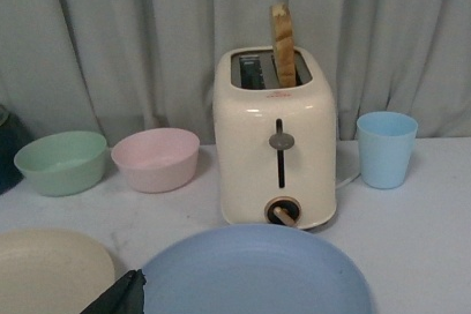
is the cream toaster seen at <274, 129> left of the jaws
Yes
By how much should the gripper move forward to bring its tips level with the cream toaster seen at <274, 129>?
0.333 metres
